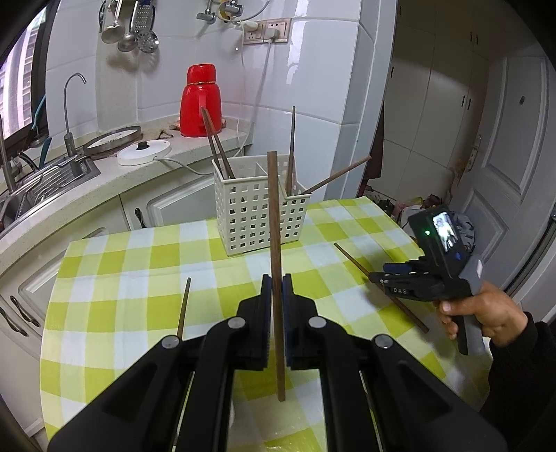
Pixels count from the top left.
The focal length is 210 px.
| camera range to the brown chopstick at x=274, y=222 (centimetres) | 12.1 |
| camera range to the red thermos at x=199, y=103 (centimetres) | 49.6 |
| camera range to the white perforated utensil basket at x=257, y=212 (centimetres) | 32.3 |
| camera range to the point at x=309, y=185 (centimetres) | 63.8 |
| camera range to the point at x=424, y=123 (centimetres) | 154.8 |
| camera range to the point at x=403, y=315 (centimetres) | 29.4 |
